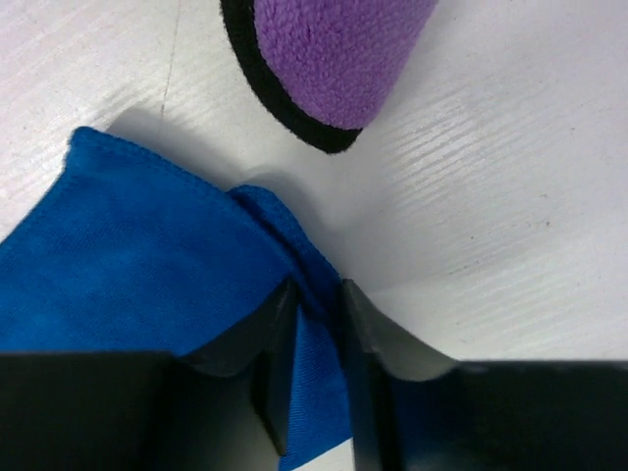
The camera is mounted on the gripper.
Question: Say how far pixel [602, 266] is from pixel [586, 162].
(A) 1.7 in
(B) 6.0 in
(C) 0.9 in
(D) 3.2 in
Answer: A

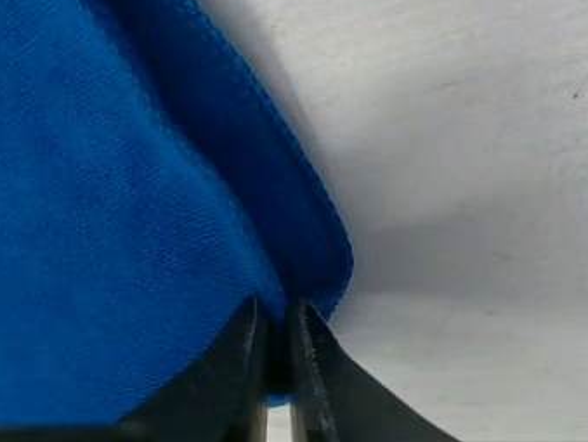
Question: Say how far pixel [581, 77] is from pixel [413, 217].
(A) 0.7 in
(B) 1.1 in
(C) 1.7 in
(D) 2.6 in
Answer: C

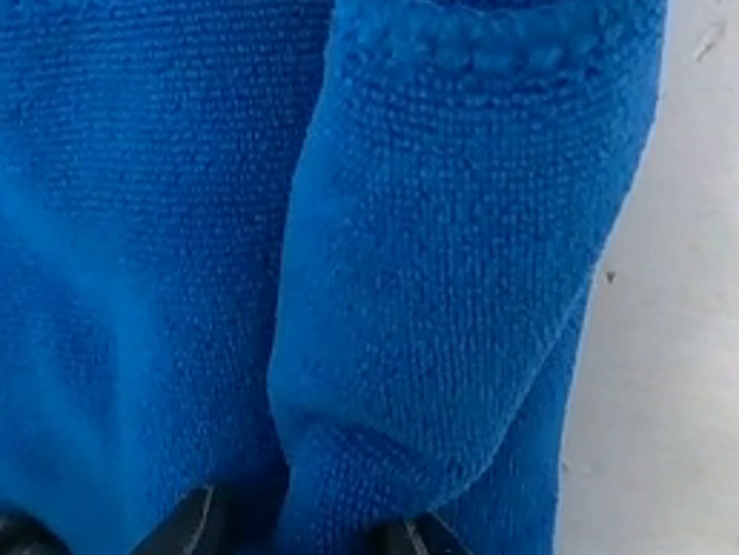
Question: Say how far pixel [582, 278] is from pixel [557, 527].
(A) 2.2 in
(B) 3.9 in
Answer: A

